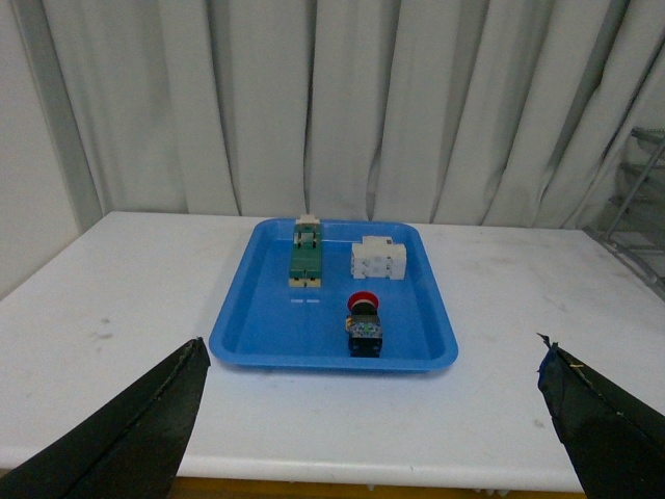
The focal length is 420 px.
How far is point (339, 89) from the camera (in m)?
0.611
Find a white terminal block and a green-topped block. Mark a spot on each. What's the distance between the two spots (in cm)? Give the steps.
White terminal block: pixel (376, 257), depth ≈ 57.6 cm
Green-topped block: pixel (303, 251), depth ≈ 59.6 cm
Gap in the image plane ≈ 10.2 cm
Depth gap = 59.6 - 57.6 = 2.0 cm
Straight-line distance = √(gap in the image plane² + depth gap²) = √(10.2² + 2.0²) = 10.4 cm
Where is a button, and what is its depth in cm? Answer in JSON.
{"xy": [364, 325], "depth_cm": 45.3}
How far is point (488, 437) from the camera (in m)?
0.377
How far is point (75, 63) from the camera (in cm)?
61.2
